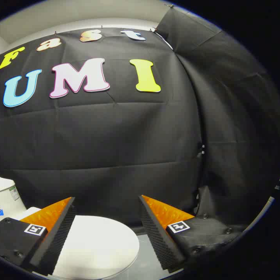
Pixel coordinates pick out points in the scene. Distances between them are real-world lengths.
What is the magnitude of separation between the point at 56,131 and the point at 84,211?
53.7cm

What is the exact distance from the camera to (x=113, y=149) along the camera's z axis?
1.965 ft

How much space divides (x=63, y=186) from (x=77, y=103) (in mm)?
503

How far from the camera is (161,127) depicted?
26.54 inches

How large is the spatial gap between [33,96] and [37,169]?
0.483 metres

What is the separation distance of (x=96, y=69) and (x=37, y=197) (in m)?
0.932

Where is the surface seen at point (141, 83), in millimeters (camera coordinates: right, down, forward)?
(25, -366, 649)

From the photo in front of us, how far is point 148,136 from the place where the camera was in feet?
2.137

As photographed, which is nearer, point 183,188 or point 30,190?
point 30,190

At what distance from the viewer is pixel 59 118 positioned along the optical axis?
519 mm

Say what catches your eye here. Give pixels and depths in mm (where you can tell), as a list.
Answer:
- toilet lid (97, 245)
- light ceiling (88, 13)
- black cloth wall (96, 155): 573 mm

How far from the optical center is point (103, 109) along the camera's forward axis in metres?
0.587

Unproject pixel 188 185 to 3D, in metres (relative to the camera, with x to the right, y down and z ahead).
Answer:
(0.344, 0.330, 0.736)

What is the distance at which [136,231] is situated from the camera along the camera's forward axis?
633 mm

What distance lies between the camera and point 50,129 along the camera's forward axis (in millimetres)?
505

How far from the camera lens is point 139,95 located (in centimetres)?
64.5
